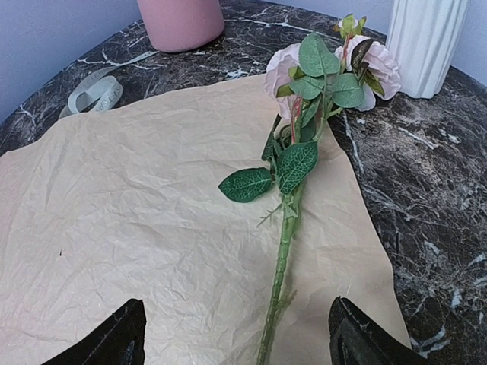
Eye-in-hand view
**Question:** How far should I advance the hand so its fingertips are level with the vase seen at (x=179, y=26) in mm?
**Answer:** 310

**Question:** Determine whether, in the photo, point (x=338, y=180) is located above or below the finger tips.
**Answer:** above

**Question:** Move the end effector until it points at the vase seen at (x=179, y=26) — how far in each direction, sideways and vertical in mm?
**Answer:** 79 to the left, then 149 up

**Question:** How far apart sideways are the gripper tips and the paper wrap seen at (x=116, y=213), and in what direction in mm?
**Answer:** 108 to the left

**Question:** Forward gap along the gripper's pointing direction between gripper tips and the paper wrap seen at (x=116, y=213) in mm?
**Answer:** 120

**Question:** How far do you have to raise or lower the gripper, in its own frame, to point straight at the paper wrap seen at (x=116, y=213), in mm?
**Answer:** 30 down

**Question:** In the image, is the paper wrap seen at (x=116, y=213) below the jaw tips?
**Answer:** no

